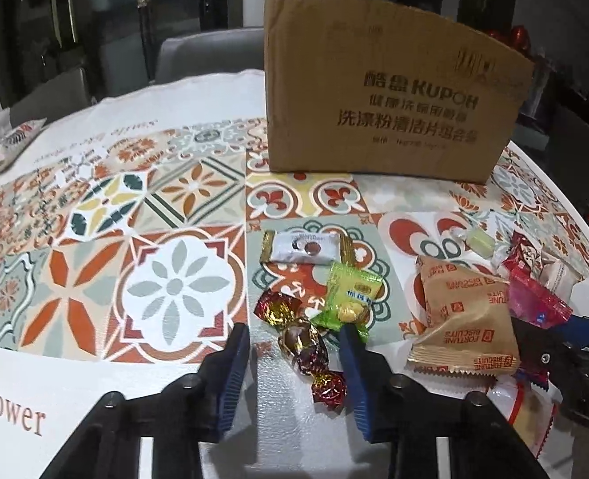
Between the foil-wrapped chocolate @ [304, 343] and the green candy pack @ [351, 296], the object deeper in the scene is the green candy pack.
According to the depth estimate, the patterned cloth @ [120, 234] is 180 millimeters from the camera.
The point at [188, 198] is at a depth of 207 millimeters.
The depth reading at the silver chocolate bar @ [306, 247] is 161 millimeters.
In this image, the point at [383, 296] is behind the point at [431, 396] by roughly 82 millimeters.
